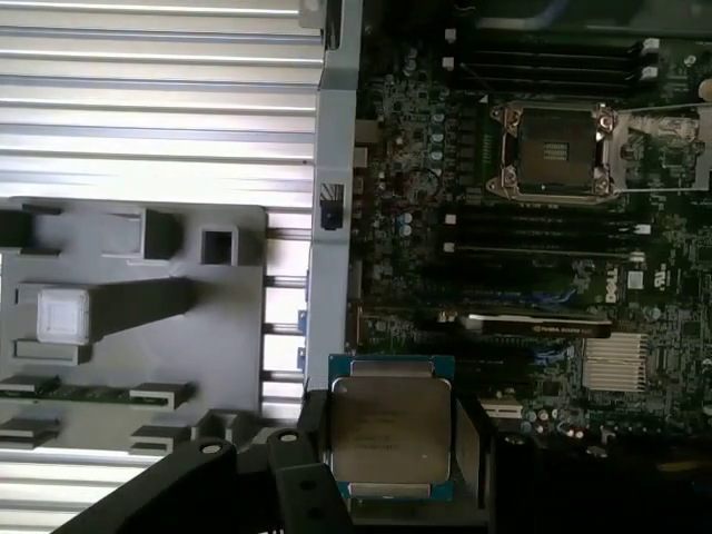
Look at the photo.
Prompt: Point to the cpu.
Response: (389, 428)

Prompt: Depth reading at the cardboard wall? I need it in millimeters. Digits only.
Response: no cardboard wall in this image

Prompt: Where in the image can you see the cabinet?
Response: not in frame

